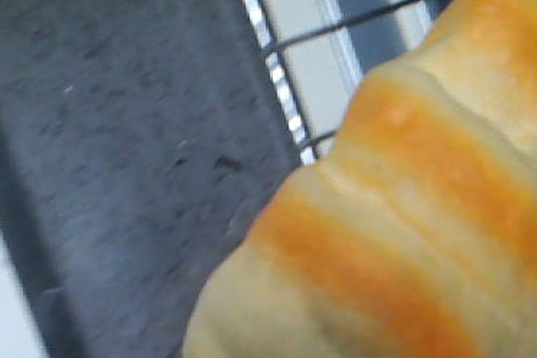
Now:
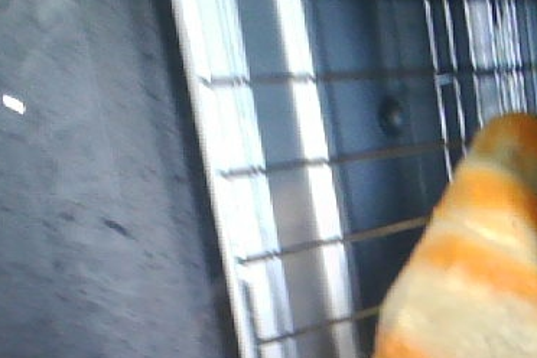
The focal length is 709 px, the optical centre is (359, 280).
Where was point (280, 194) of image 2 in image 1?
hidden
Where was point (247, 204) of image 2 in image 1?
hidden
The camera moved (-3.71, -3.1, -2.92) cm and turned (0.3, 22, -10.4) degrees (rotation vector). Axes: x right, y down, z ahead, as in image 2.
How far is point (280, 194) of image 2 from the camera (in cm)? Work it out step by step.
Match in image 1: hidden, so can't triangulate
Depth by eye: about 24.6 cm
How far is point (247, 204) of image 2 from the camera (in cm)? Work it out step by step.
Match in image 1: hidden, so can't triangulate
Depth by eye: about 23.6 cm
